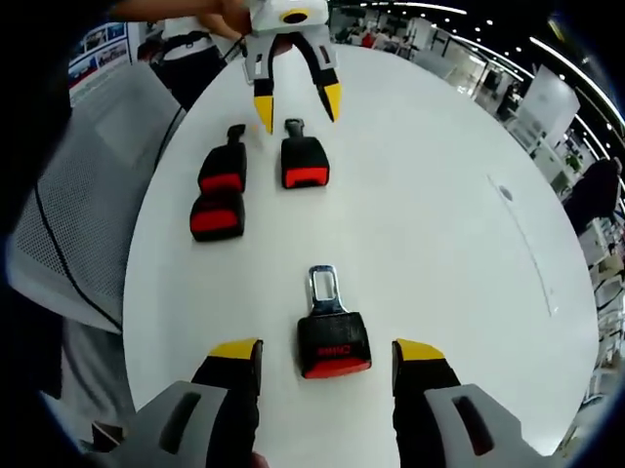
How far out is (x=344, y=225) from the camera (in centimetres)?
20.9

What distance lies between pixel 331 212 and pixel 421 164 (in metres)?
0.179

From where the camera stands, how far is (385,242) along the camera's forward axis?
0.669ft

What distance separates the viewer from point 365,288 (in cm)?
18.0

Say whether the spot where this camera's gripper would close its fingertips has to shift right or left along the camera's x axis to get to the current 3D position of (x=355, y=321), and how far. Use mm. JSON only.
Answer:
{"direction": "right", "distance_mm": 23}

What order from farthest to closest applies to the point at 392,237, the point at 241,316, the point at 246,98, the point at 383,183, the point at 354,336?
the point at 246,98 → the point at 383,183 → the point at 392,237 → the point at 241,316 → the point at 354,336

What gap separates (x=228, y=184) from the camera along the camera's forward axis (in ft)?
0.641

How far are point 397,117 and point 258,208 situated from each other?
345 mm

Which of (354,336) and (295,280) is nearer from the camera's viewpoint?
(354,336)

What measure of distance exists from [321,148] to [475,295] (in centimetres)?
24.6

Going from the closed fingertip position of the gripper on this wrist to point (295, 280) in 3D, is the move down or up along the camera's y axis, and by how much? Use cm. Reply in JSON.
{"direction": "up", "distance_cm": 2.8}

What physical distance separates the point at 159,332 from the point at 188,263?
77mm

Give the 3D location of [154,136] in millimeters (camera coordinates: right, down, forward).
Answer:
(-304, -195, 256)

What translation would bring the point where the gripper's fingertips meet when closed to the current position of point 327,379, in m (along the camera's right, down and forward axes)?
(0.003, 0.049, 0.015)

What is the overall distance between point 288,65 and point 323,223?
652mm

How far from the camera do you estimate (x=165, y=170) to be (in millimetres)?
233

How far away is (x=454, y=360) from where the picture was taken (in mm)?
149

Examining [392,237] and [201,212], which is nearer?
[201,212]

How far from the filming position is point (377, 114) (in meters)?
0.341

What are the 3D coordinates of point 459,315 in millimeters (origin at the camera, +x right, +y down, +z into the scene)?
(147, 77, 171)

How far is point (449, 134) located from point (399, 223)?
338 millimetres

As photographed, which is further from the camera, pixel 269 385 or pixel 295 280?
pixel 295 280

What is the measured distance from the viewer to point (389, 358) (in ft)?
0.496

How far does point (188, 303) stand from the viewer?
15.7 centimetres

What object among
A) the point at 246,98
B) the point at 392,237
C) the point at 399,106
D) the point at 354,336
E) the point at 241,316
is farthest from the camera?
the point at 399,106

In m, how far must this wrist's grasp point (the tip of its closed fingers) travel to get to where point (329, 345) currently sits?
0.011

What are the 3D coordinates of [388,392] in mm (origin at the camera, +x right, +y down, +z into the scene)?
(59, 129, 136)
